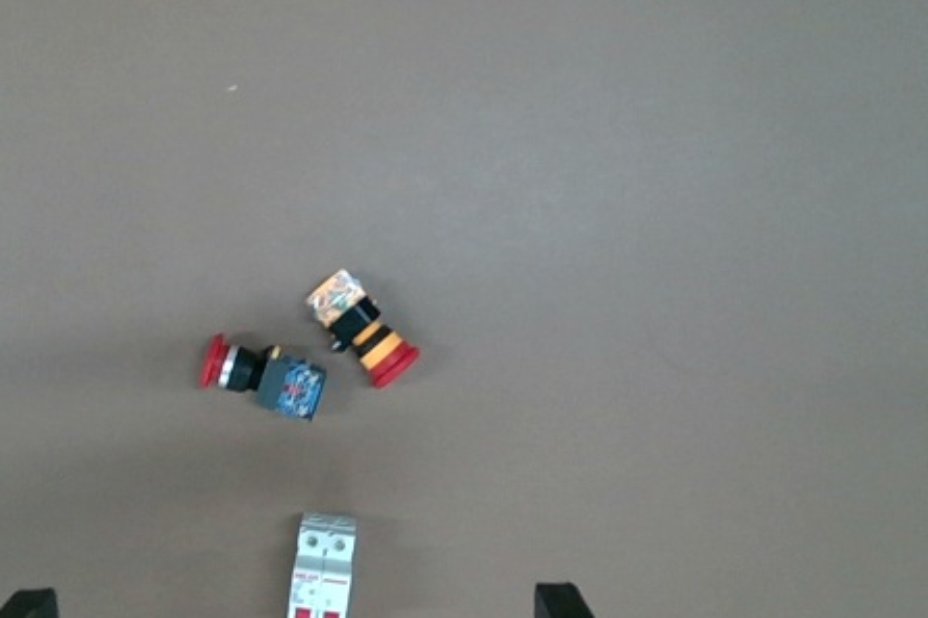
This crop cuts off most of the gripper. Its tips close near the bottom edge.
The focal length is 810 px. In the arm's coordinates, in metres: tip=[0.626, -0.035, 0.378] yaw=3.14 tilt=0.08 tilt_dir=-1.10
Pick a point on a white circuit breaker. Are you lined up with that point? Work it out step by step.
White circuit breaker: at (319, 583)
Going straight down, the gripper lands at: (351, 371)
Offset right in the image: about -0.020 m
Offset up in the image: about -0.122 m
Image right, in the arm's axes = (cos(yaw), sin(yaw)) = (cos(3.14), sin(3.14)) = (-1.000, 0.002)
Image up, in the arm's axes = (-sin(yaw), cos(yaw)) = (-0.002, -1.000)
Move = offset right * image right + offset up * image up = -0.020 * (-1.000, 0.002) + (-0.122) * (-0.002, -1.000) = (0.020, 0.122) m
Target = tip + move = (0.626, -0.035) + (0.020, 0.122) = (0.646, 0.087) m
Length of the move = sqrt(0.020^2 + 0.122^2) = 0.124 m
Lined up (within 0.02 m)? 0.124 >= 0.02, so no
